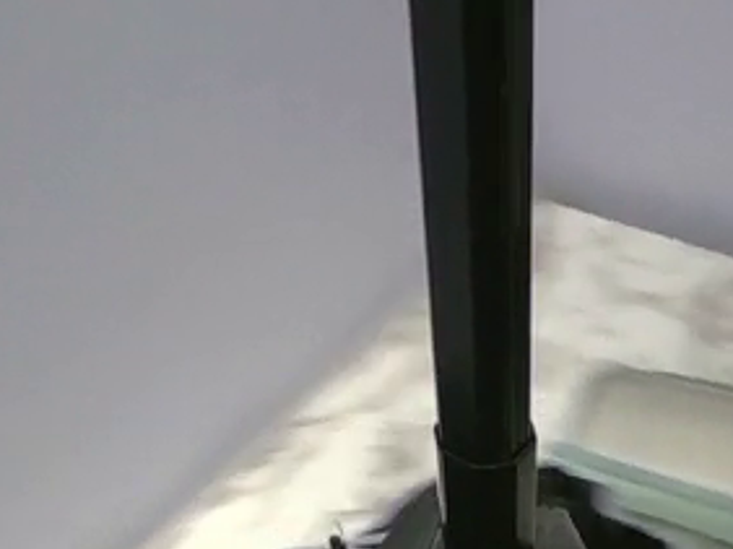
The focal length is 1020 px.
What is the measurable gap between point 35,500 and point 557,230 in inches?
20.59

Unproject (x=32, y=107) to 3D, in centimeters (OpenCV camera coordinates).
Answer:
(-17.3, -8.5, 58.7)

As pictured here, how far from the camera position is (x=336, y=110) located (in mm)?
771

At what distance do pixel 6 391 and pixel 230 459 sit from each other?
0.673 feet

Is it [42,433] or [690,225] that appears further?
[690,225]

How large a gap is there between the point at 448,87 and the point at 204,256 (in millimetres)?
637

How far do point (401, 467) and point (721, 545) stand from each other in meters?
0.24

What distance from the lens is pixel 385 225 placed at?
85.3cm

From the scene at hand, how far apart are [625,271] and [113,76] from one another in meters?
0.47

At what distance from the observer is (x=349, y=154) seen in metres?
0.80

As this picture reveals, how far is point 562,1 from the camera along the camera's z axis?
90.4cm

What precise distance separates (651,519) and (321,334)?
0.30 meters

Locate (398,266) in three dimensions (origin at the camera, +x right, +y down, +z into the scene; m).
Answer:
(0.030, -0.006, 0.885)

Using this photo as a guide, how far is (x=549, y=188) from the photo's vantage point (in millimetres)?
1029

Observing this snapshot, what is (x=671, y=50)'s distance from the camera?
857 mm

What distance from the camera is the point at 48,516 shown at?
26.24 inches

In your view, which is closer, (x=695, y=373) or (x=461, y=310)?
(x=461, y=310)

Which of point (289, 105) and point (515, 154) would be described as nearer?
point (515, 154)

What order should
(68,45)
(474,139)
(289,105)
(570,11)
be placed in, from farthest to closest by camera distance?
1. (570,11)
2. (289,105)
3. (68,45)
4. (474,139)

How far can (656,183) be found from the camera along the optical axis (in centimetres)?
93.6

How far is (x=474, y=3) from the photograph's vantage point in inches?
3.07

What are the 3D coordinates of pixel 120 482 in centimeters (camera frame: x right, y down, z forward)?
(-16.3, 14.1, 70.5)

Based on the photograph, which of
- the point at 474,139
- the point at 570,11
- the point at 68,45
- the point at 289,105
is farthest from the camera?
the point at 570,11
